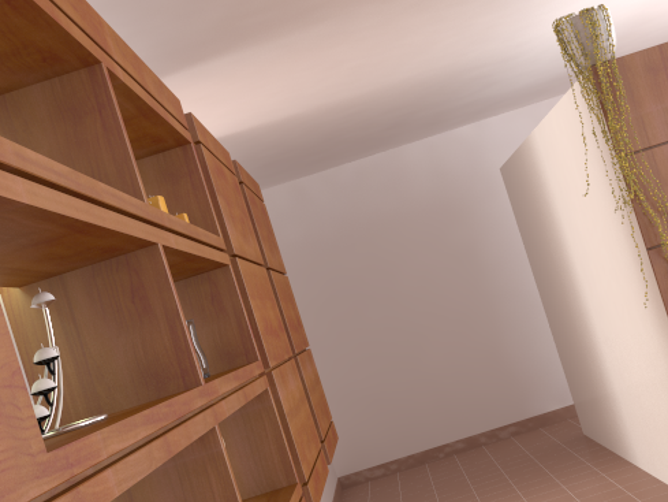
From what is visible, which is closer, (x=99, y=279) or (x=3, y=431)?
(x=3, y=431)

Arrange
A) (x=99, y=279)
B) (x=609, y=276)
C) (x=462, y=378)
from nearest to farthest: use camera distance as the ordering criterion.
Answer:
(x=99, y=279) → (x=609, y=276) → (x=462, y=378)

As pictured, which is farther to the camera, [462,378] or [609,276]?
[462,378]

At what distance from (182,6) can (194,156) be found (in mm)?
1148

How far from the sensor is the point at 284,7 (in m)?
4.64

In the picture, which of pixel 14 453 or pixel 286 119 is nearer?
pixel 14 453

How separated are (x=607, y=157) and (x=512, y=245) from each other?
4.53 meters

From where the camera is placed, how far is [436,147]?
387 inches

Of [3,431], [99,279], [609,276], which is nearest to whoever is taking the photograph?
[3,431]

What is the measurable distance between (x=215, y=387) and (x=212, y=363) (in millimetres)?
935

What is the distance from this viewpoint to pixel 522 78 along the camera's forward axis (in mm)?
8289

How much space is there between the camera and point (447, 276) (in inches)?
385

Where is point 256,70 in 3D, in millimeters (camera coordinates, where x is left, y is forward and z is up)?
(353, 5534, 815)

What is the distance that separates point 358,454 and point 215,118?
4201 mm

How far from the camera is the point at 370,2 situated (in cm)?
497

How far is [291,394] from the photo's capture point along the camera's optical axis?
380cm

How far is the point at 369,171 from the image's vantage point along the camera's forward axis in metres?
9.83

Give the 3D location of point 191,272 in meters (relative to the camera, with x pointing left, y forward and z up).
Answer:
(0.36, 3.08, -0.06)

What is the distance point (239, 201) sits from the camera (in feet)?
13.7

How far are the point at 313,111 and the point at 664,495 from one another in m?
2.88

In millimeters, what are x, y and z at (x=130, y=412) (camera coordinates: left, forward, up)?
(299, 1775, -237)

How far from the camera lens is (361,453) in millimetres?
9728

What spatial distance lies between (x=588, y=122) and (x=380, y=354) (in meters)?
4.62
